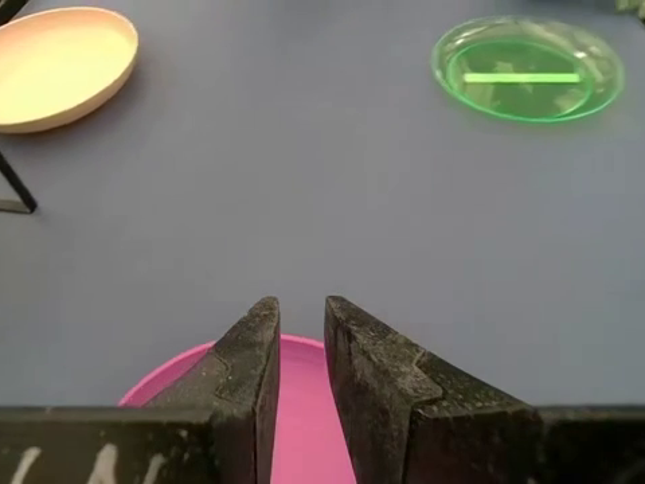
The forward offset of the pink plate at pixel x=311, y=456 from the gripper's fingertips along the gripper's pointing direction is 9 centimetres.
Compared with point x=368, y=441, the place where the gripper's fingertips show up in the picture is higher.
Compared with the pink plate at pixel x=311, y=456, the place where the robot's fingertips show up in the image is higher.
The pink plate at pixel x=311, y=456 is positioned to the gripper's right.
